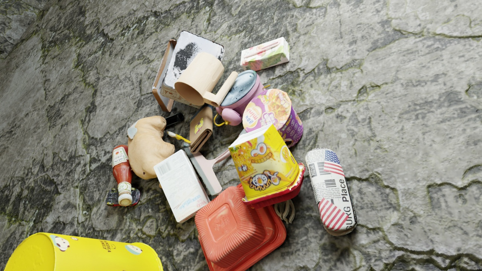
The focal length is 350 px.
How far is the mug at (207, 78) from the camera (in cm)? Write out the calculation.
Edge pixels: (221, 61), (190, 103)
True span ≈ 12.5 cm
Span in the image = √((221 - 190)² + (103 - 61)²) = 52 px
Depth = focal length · true span / span in the image = 350 · 12.5 / 52 = 84.1 cm
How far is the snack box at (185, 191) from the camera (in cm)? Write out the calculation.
Edge pixels: (166, 158), (194, 215)
True span ≈ 15.2 cm
Span in the image = √((194 - 166)² + (215 - 158)²) = 64 px
Depth = focal length · true span / span in the image = 350 · 15.2 / 64 = 83.1 cm
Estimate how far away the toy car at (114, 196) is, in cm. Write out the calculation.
Edge pixels: (106, 197), (140, 196)
True span ≈ 9.4 cm
Span in the image = √((140 - 106)² + (197 - 196)²) = 34 px
Depth = focal length · true span / span in the image = 350 · 9.4 / 34 = 96.8 cm
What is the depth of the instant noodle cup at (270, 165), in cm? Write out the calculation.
Edge pixels: (257, 129), (278, 202)
True span ≈ 14.3 cm
Span in the image = √((278 - 257)² + (202 - 129)²) = 76 px
Depth = focal length · true span / span in the image = 350 · 14.3 / 76 = 65.9 cm
